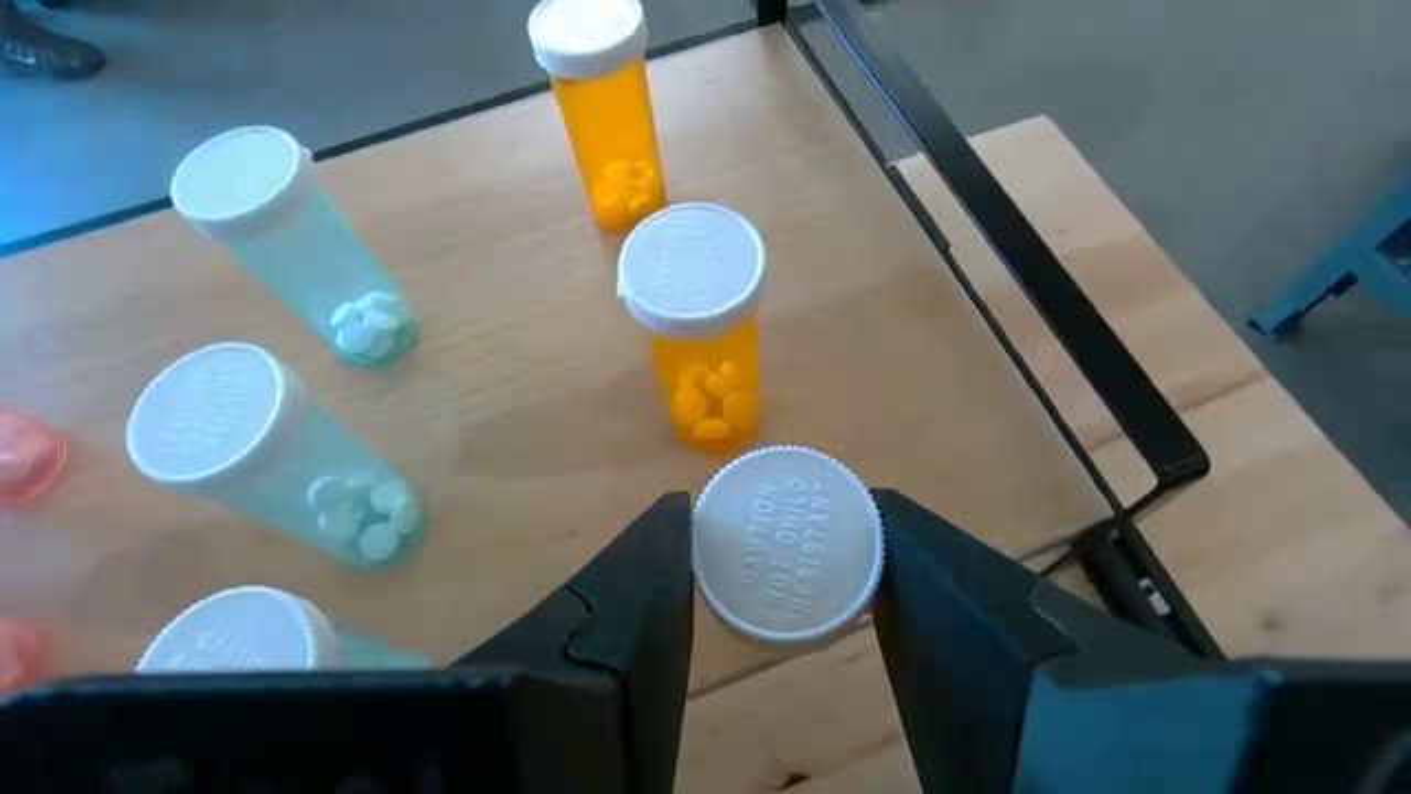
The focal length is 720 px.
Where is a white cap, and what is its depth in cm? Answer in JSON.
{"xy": [785, 526], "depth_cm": 9.8}
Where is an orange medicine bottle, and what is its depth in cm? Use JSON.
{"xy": [693, 250], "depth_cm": 13.2}
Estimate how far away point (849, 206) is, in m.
0.21
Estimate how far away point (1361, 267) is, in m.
1.13
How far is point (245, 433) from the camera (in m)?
0.12
